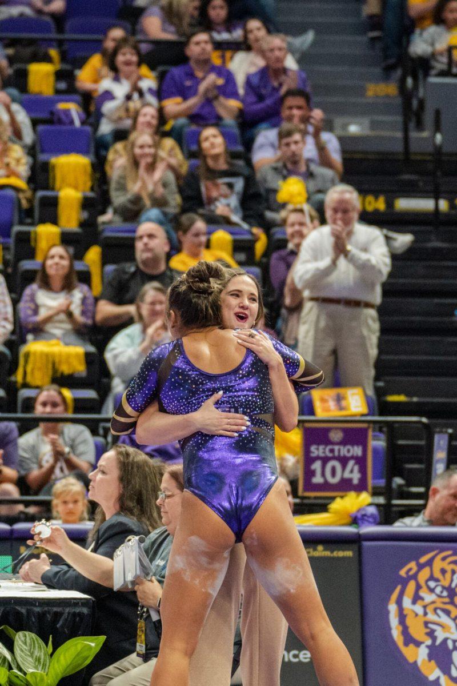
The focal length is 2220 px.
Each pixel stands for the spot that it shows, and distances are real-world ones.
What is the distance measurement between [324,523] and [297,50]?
36.3ft

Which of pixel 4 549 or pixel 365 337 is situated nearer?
pixel 4 549

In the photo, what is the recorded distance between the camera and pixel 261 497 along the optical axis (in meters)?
7.01

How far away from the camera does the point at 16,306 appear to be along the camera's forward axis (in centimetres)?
1622

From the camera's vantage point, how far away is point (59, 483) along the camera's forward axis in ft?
38.8

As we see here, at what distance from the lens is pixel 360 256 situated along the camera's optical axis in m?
15.2

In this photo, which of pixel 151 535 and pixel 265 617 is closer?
pixel 265 617

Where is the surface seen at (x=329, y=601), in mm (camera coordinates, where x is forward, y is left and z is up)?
(9756, -445, -1132)

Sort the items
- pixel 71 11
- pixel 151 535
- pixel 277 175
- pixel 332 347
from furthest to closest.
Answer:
pixel 71 11, pixel 277 175, pixel 332 347, pixel 151 535

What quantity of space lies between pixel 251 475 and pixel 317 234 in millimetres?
8659

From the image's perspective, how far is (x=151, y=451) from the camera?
12572mm

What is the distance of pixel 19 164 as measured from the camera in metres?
18.3

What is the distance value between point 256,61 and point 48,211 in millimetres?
4269

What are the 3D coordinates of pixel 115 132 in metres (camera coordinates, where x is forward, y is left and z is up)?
(19.15, 0.98, 1.81)

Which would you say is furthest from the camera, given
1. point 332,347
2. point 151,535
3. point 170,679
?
point 332,347

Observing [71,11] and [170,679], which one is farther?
[71,11]

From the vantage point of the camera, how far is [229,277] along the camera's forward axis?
24.9ft

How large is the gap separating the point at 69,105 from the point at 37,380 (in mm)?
5020

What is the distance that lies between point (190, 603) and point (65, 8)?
16.6 m

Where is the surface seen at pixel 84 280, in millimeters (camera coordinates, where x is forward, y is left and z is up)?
(16320, 1059, 455)

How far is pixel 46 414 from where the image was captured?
12.5 meters

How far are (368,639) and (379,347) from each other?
7.82 meters

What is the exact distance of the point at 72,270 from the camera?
15.8 meters
